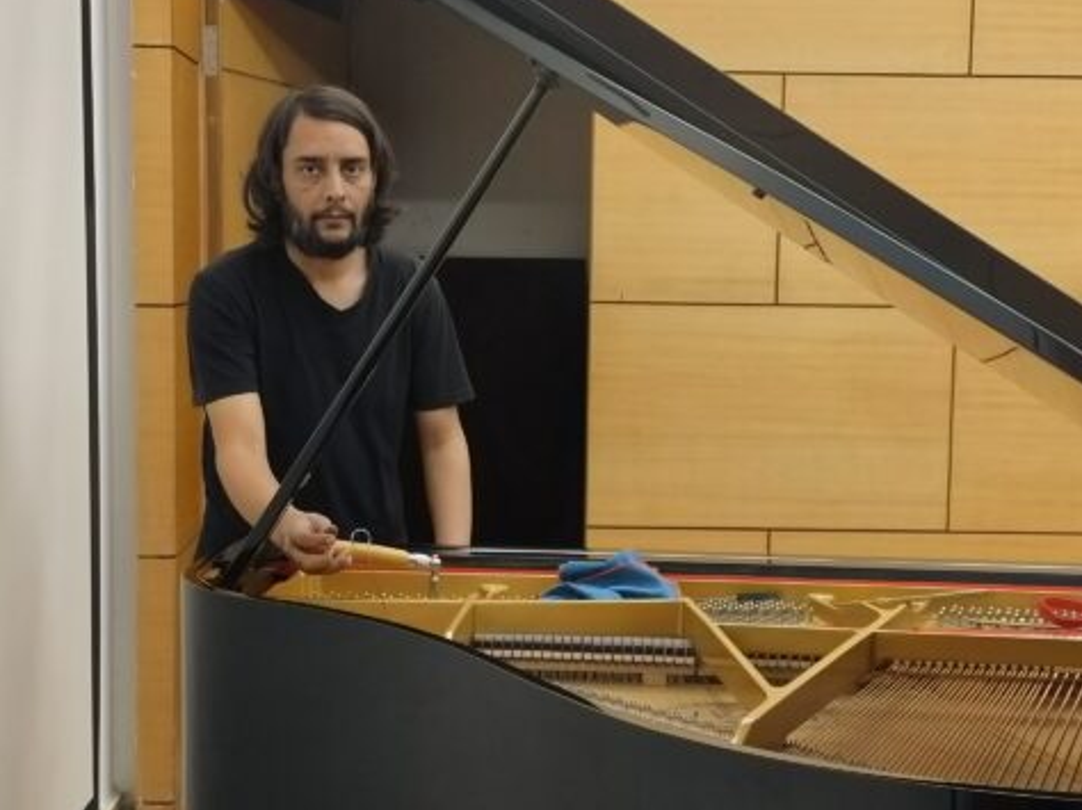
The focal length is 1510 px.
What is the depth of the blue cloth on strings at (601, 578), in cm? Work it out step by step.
Opposite edges: (542, 593), (677, 593)
Real size ~ 18.6 cm
Size in the image = 677 - 542 = 135 px
Depth = focal length * real size / size in the image = 1510 * 18.6 / 135 = 208.0 cm
